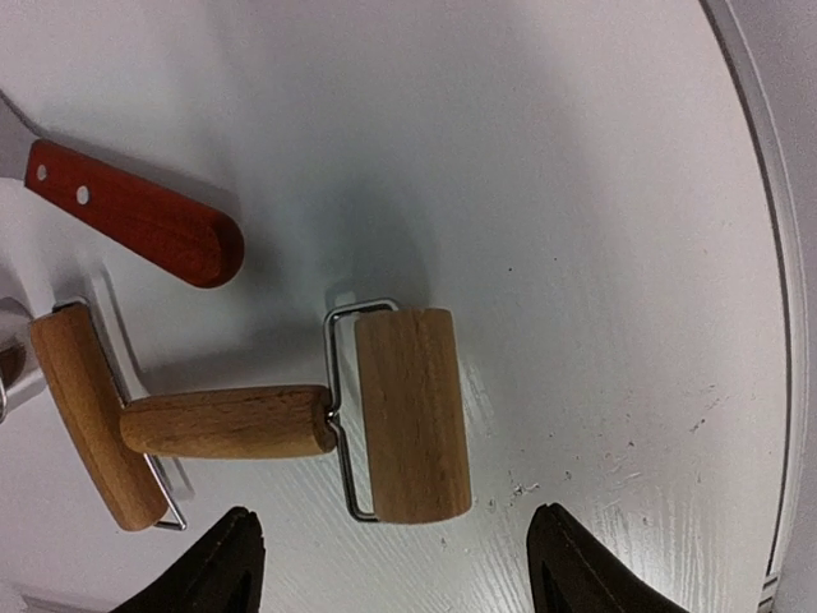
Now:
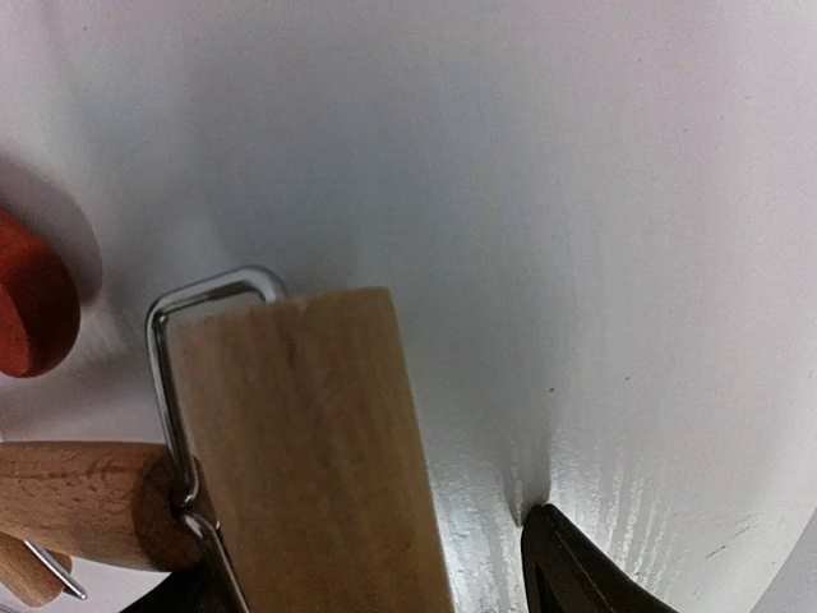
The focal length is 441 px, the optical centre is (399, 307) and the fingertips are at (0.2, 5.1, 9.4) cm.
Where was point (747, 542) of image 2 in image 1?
[724, 417]
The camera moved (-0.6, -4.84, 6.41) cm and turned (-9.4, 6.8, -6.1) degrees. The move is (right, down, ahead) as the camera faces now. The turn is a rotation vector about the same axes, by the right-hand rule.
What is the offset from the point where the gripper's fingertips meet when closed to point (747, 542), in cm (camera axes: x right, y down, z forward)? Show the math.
Match in image 1: (724, 417)
Lens distortion: too large to triangulate
Depth ≈ 10.8 cm
Right of the camera ≈ 12.5 cm
Down from the camera ≈ 8.4 cm
Offset = (right, down, depth) − fingertips = (12.5, 8.4, 10.8) − (0.2, 5.1, 9.4) = (12.3, 3.3, 1.4) cm
Would the fingertips close on that exact spot? no
